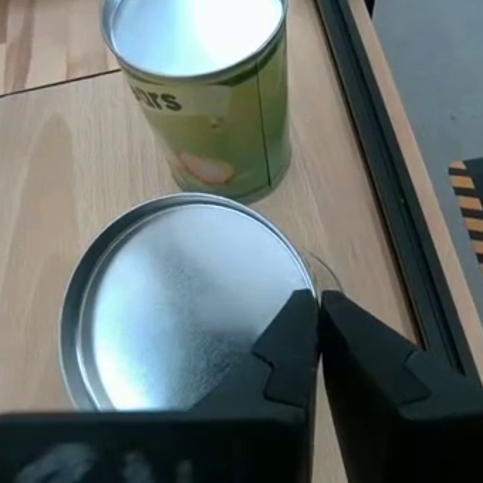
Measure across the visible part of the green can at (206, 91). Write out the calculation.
True size ≈ 6.2 cm
Edges: (134, 94), (288, 89)
Apparent size = √((288 - 134)² + (94 - 89)²) = 154 px
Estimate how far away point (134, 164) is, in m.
0.254
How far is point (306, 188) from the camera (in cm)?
24.5
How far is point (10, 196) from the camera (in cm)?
24.9
